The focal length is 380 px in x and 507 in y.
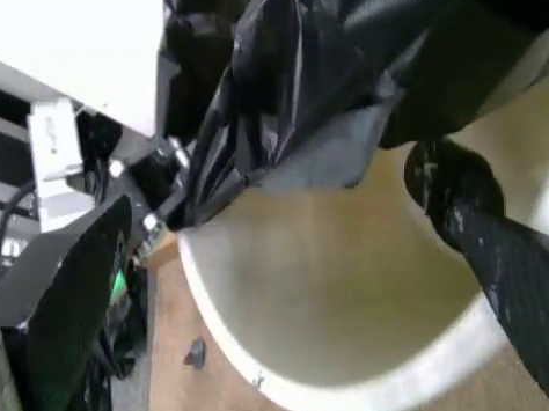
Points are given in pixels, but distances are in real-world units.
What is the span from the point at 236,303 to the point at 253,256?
0.036 meters

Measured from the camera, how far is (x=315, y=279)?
26.6 centimetres

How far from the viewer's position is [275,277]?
260 mm

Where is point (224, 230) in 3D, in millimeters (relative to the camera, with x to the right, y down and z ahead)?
(-36, 13, 263)

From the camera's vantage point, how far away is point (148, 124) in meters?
0.936

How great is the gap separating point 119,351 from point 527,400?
0.825m

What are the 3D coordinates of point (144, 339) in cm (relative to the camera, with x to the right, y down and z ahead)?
(-31.9, 24.5, 89.4)

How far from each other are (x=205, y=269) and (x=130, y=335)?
0.754 meters

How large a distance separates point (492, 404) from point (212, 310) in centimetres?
36.6

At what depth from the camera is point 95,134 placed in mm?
1225

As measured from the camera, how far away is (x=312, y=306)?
24.9 cm

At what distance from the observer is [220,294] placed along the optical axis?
23.5 centimetres

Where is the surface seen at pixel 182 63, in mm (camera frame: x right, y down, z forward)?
(-68, -78, 269)

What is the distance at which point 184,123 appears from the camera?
0.890 feet

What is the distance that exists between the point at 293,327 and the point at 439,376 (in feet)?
0.359

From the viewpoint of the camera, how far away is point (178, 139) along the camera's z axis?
0.264 meters

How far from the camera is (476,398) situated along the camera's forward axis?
442mm
